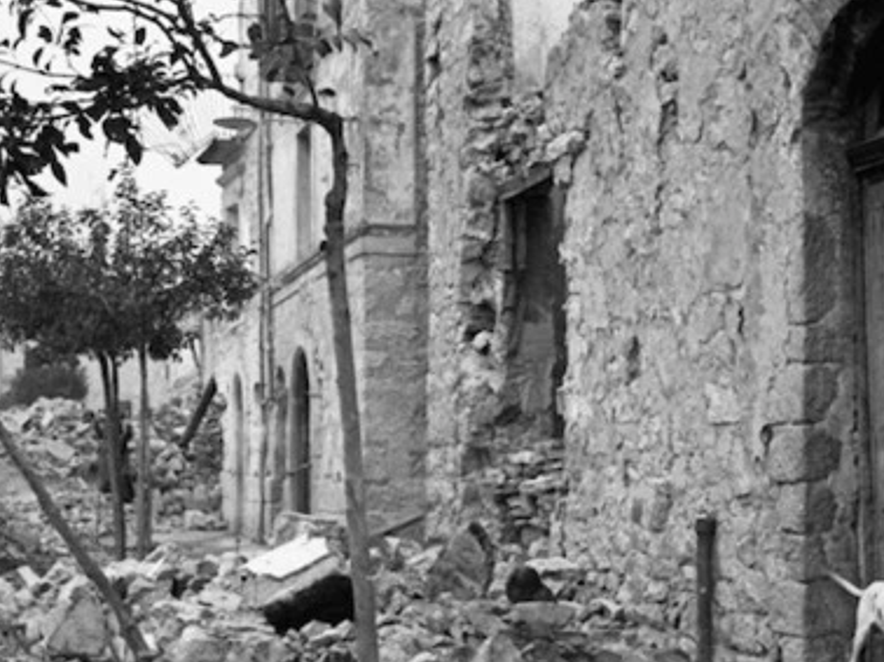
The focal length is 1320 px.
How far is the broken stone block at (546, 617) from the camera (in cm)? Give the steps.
Edges: (506, 617), (577, 617)
Real size ≈ 38.3 cm
Size in pixels = 577 - 506 = 71 px
Depth = focal length * real size / size in pixels = 1320 * 38.3 / 71 = 712.1 cm
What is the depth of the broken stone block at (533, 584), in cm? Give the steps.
Edges: (504, 592), (554, 592)
Real size ≈ 29.3 cm
Size in pixels = 554 - 504 = 50 px
Depth = focal length * real size / size in pixels = 1320 * 29.3 / 50 = 773.5 cm
